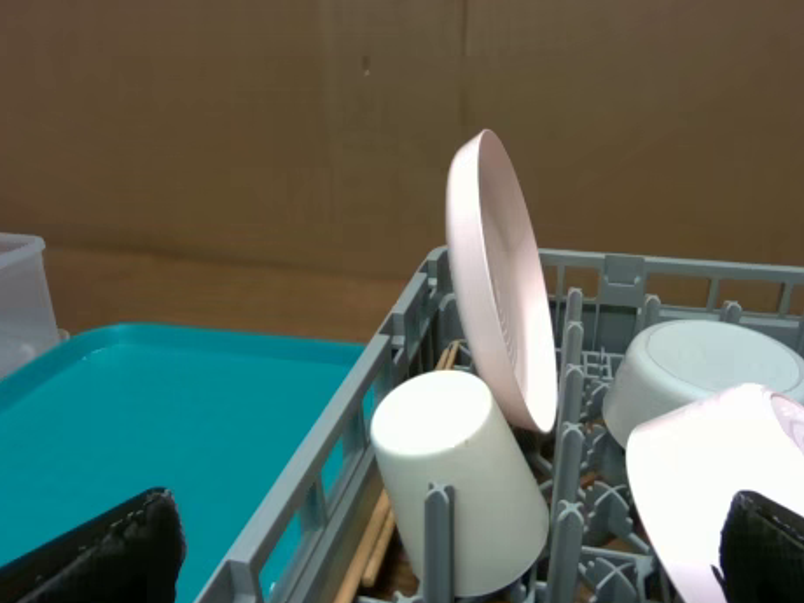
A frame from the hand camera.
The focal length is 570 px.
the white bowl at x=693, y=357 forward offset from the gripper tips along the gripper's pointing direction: 20.1 cm
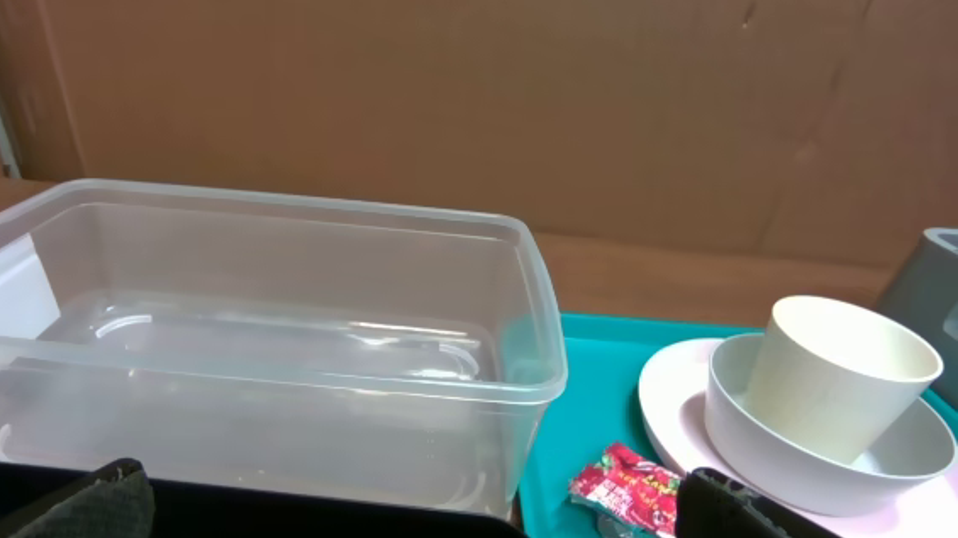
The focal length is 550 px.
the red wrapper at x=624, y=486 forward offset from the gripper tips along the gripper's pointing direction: 14.5 cm
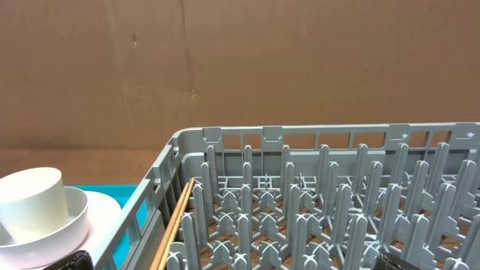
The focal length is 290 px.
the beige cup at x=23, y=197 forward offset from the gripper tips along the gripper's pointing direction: 18.9 cm
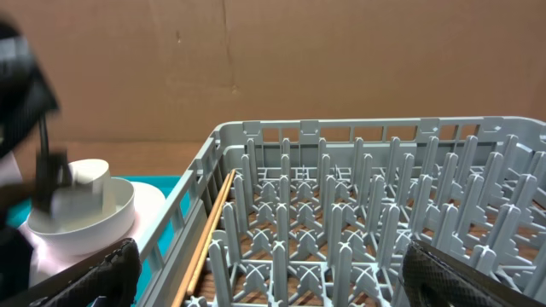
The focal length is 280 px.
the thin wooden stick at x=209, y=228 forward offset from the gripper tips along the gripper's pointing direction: 19.4 cm
